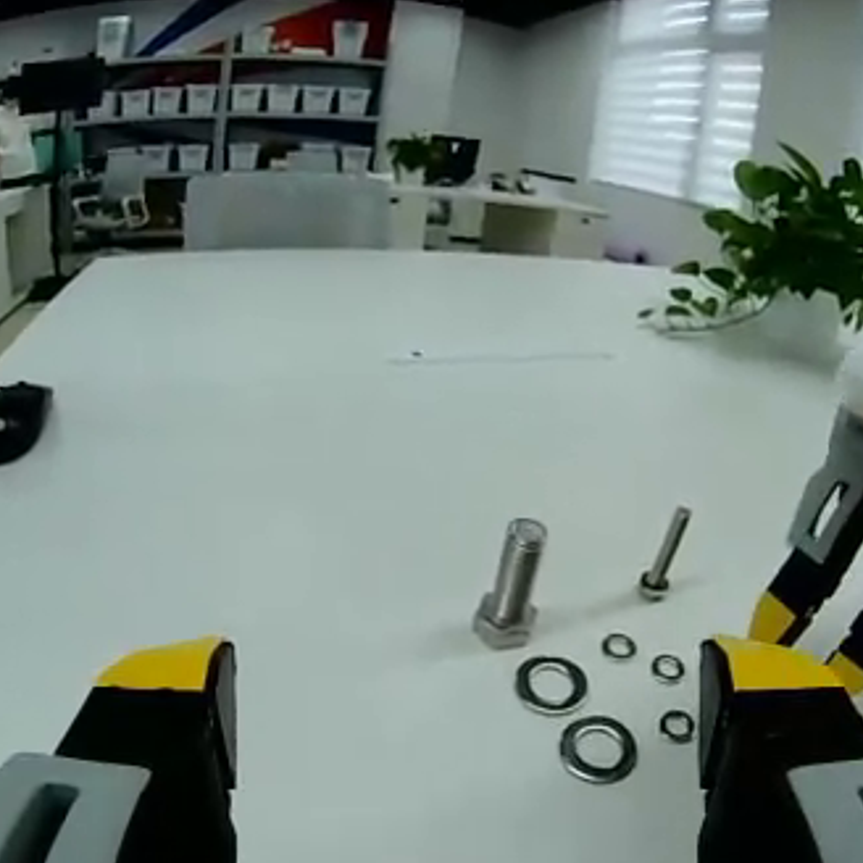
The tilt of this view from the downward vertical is 61°.
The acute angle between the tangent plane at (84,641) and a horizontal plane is 0°.
